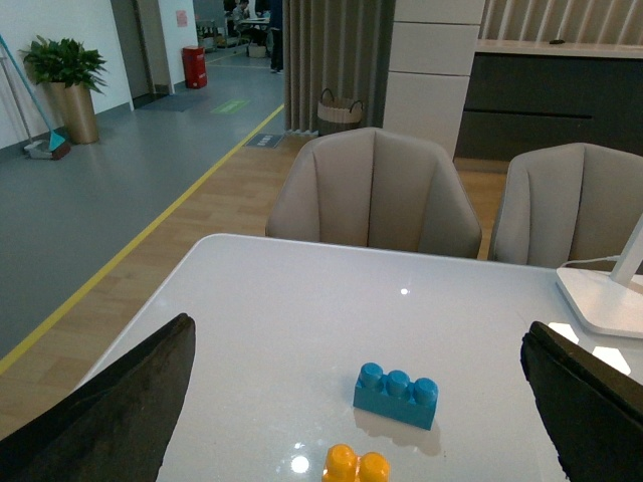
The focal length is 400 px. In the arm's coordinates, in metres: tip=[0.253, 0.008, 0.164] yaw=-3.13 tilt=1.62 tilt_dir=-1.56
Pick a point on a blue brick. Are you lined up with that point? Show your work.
Blue brick: pixel (389, 396)
Where the gripper would land if lowered straight down: below the image
Gap right in the image ≈ 0.077 m
Gap up in the image ≈ 0.245 m
Image right, in the arm's axes = (cos(yaw), sin(yaw)) = (cos(-3.13), sin(-3.13)) = (-1.000, -0.012)
Image up, in the arm's axes = (-sin(yaw), cos(yaw)) = (0.012, -1.000)
Move = gap right × image right + gap up × image up = 0.077 × (-1.000, -0.012) + 0.245 × (0.012, -1.000) = (-0.074, -0.246) m
Target = tip + move = (0.253, 0.008) + (-0.074, -0.246) = (0.179, -0.238) m
Distance to move = √((-0.074)² + (-0.246)²) = 0.257 m
Lined up (within 0.02 m)? 0.257 ≥ 0.02, so no
